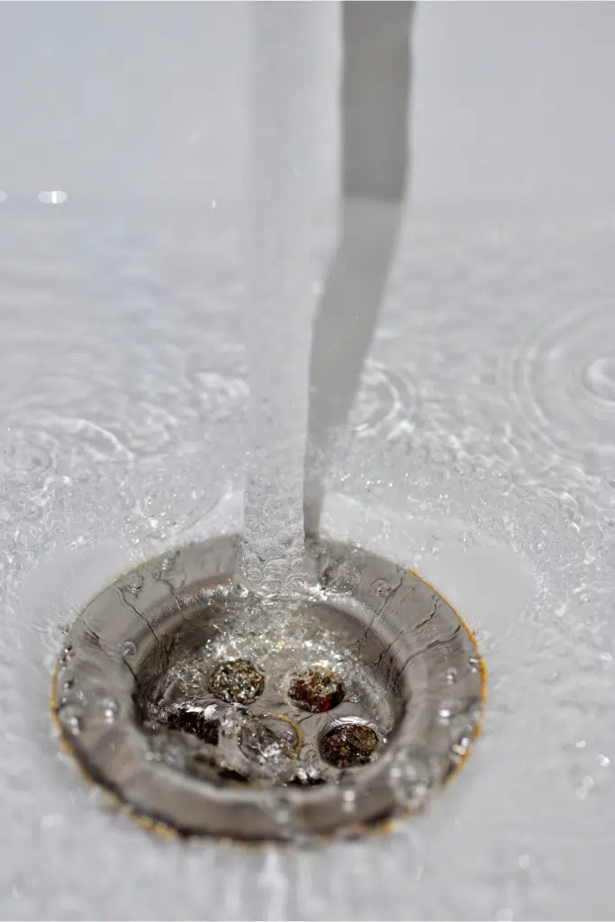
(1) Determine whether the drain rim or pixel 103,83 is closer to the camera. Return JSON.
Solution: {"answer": "drain rim"}
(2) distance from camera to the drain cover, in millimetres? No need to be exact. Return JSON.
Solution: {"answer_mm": 242}
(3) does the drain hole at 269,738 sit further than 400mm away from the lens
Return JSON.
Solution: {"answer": false}
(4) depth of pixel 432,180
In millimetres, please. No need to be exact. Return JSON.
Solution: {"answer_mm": 284}
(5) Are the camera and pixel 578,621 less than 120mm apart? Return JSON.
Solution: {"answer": false}
